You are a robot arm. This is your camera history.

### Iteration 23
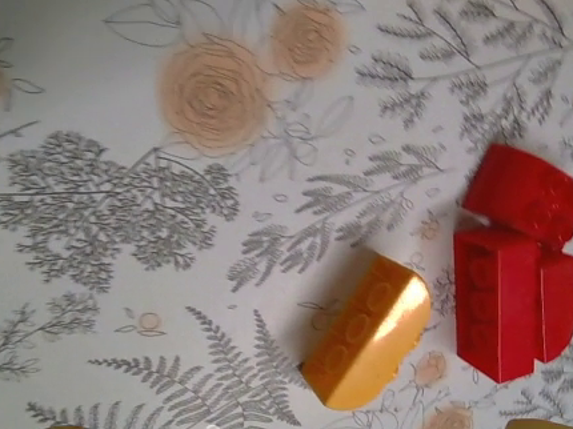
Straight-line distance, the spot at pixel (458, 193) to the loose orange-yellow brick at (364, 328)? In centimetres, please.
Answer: 8 cm.
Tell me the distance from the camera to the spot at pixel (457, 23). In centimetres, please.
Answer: 22 cm.
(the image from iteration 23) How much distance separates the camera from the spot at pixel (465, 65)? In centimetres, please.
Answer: 23 cm.
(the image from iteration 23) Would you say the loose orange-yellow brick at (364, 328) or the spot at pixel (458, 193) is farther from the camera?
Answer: The spot at pixel (458, 193).

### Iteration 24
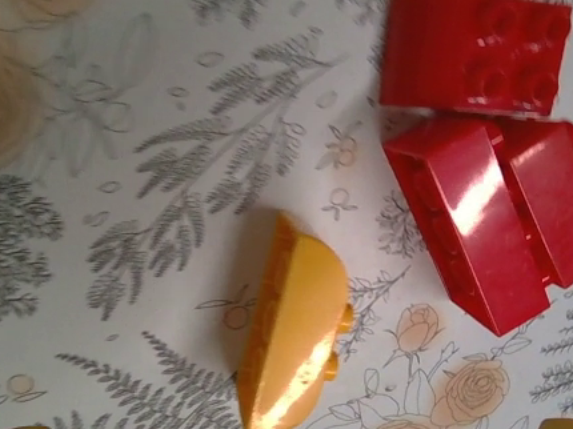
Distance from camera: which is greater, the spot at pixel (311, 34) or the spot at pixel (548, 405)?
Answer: The spot at pixel (548, 405).

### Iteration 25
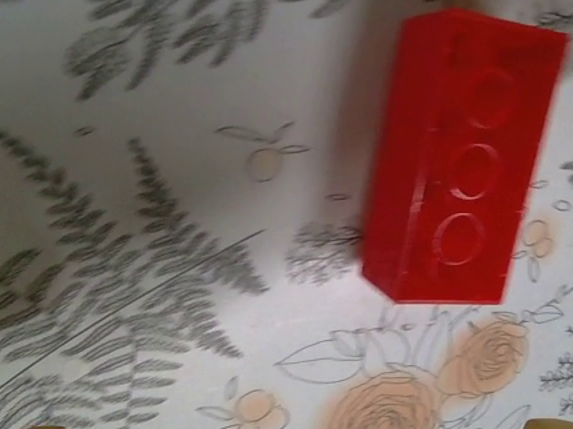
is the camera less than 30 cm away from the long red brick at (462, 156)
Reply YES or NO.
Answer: YES.
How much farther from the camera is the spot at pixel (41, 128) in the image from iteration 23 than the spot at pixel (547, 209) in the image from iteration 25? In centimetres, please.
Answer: 3 cm.
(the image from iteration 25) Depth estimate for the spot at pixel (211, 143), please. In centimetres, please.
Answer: 12 cm.
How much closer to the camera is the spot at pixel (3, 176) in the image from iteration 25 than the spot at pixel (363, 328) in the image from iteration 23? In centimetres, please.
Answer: 10 cm.
